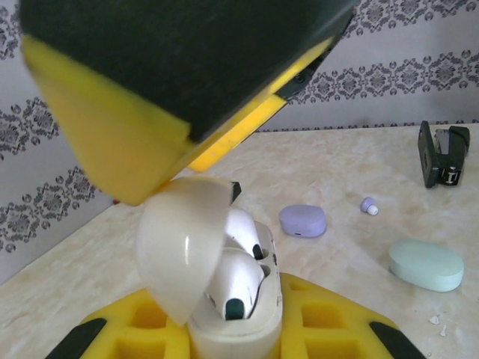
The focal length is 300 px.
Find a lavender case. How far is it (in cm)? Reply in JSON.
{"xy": [302, 221], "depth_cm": 36.1}
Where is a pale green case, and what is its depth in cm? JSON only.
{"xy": [426, 263], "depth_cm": 26.2}
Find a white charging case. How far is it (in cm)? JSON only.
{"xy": [247, 318], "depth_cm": 5.8}
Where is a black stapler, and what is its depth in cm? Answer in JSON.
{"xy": [441, 153], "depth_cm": 40.2}
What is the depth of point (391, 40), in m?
0.580
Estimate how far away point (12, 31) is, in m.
0.459
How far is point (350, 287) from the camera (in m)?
0.290
